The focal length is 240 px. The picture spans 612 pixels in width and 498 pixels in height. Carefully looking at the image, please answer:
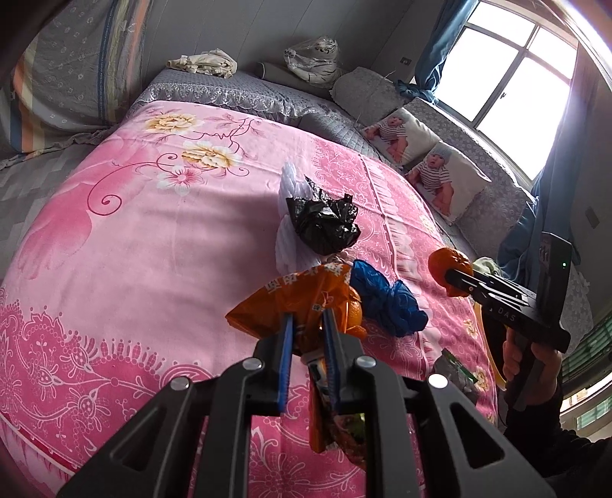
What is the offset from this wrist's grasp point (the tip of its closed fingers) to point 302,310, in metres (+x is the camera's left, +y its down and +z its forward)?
(0.002, -0.008, -0.007)

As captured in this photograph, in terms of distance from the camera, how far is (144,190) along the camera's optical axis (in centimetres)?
22.6

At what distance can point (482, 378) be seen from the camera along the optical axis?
257mm

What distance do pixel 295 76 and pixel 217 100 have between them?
1.009 m

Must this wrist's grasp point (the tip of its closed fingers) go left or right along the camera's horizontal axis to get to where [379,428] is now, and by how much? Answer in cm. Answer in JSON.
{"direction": "right", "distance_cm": 1.9}

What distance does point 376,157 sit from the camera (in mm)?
1117

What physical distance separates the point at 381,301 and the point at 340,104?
2.101m

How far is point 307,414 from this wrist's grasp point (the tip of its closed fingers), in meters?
0.093

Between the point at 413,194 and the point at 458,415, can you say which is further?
the point at 413,194

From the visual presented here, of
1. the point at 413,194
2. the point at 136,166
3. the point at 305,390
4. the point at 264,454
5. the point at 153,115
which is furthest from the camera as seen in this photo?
the point at 413,194

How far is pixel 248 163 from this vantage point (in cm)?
33.7

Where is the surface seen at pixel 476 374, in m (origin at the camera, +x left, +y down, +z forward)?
(-0.257, 0.172, 0.255)

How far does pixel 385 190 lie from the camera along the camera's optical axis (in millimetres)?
475

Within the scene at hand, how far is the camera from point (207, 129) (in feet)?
1.177

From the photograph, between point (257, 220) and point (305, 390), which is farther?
point (257, 220)

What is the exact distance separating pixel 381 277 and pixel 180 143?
0.357 meters

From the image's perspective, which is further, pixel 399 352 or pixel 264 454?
pixel 399 352

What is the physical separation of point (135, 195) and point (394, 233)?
1.298 feet

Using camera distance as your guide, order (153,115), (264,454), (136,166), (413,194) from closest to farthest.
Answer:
(264,454) < (136,166) < (153,115) < (413,194)

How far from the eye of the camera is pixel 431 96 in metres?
1.307

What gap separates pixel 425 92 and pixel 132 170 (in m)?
1.960

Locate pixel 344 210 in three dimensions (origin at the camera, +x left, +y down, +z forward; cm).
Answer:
(-4.5, -5.8, 26.6)

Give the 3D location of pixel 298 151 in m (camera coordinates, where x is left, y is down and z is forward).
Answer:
(0.016, -0.213, 0.426)

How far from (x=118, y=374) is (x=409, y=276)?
37.7cm

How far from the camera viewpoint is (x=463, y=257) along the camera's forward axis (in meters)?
0.244

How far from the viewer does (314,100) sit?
1.495 meters

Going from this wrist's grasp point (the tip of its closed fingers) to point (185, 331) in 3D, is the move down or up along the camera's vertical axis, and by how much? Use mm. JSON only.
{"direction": "down", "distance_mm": 22}
